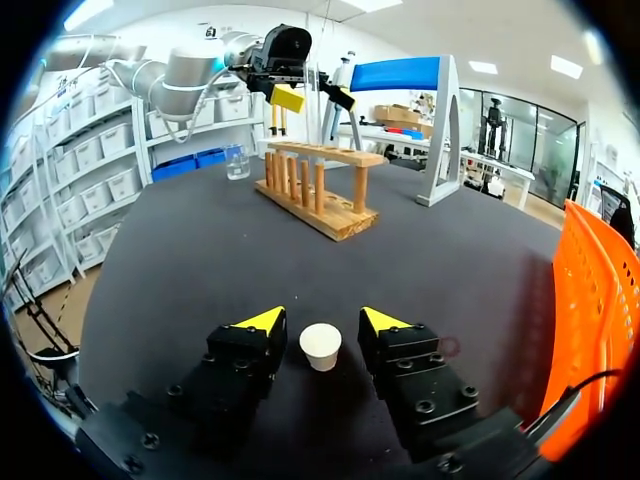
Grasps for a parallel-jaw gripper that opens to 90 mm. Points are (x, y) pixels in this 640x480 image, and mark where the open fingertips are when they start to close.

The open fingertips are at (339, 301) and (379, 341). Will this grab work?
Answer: No

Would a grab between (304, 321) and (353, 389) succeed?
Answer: Yes

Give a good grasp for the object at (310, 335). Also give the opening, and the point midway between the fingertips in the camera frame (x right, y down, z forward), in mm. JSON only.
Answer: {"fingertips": [[284, 356], [359, 352]], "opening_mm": 43, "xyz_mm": [-1, 69, 106]}

